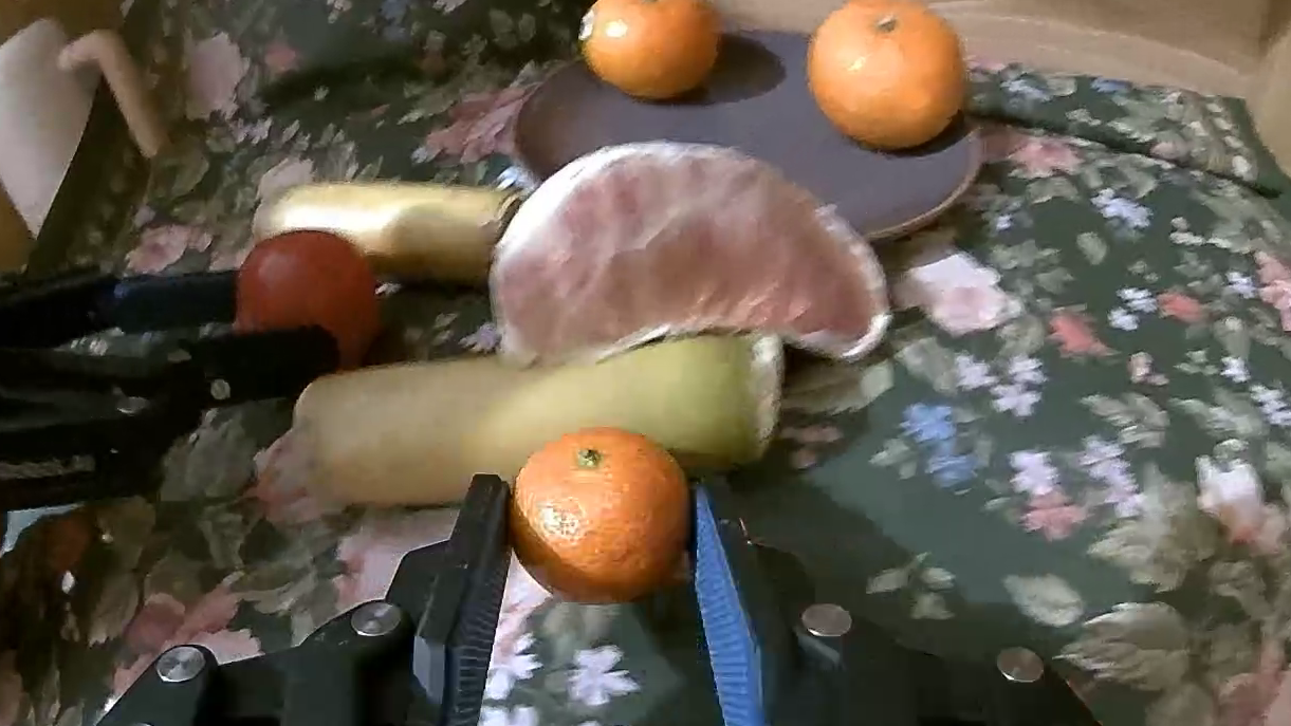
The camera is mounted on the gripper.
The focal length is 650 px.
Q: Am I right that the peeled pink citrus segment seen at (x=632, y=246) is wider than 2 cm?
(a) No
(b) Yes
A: b
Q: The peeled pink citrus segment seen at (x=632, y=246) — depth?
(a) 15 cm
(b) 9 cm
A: a
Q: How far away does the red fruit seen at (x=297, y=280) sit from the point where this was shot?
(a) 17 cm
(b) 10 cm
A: a
